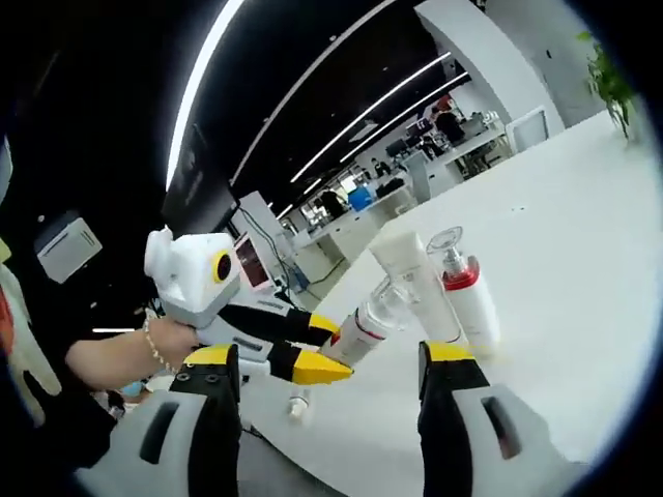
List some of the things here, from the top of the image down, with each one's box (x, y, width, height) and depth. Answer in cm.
large black monitor: [406, 118, 27, 19]; 425.0 cm
white office desk: [438, 121, 68, 44]; 214.2 cm
large black monitor: [162, 125, 76, 113]; 69.4 cm
large black monitor: [385, 139, 23, 18]; 491.3 cm
white office desk: [296, 183, 113, 79]; 313.3 cm
small white bottle: [427, 227, 73, 130]; 17.5 cm
small white bottle: [319, 277, 82, 91]; 15.2 cm
small white bottle: [287, 386, 26, 41]; 31.0 cm

